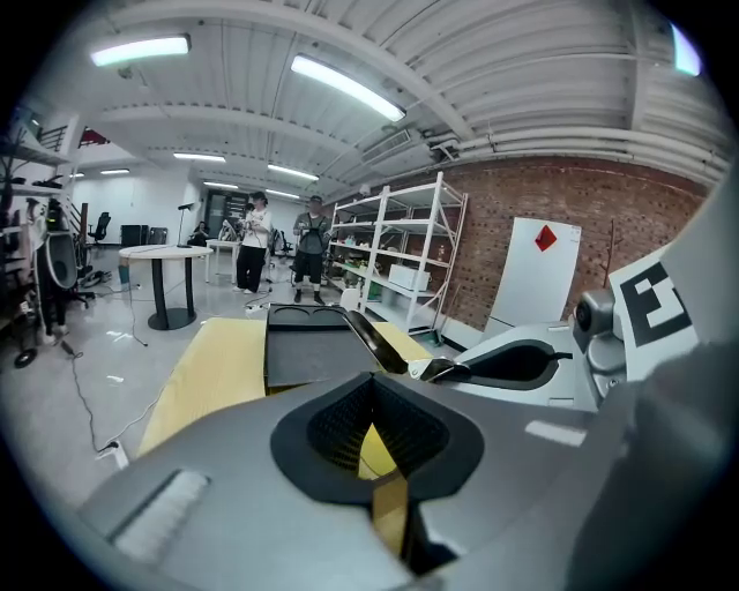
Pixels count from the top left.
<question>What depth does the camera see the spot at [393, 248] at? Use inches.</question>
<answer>Maybe 220.0 in.</answer>
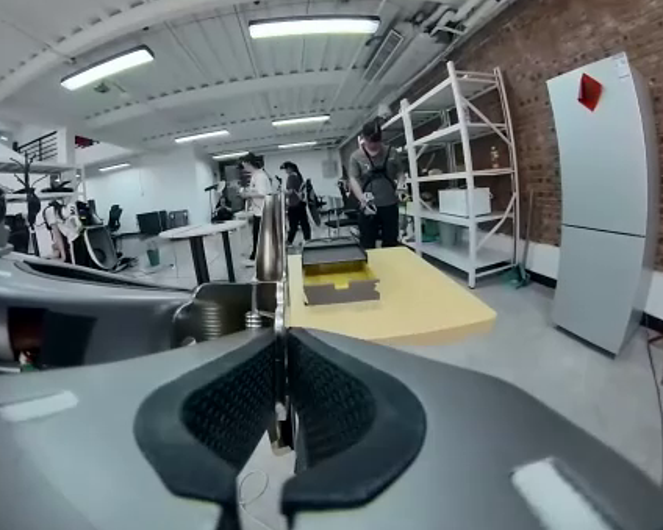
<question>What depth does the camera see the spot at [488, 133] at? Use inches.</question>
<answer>Maybe 177.0 in.</answer>
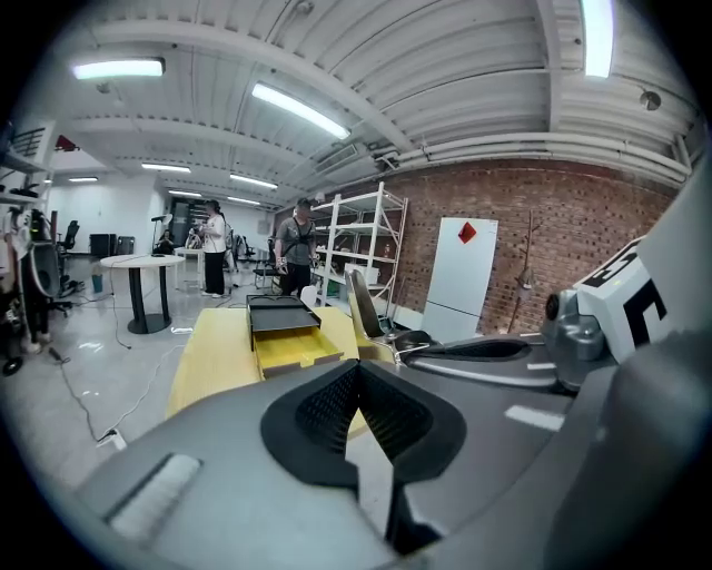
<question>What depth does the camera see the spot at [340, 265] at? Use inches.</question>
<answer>Maybe 300.1 in.</answer>
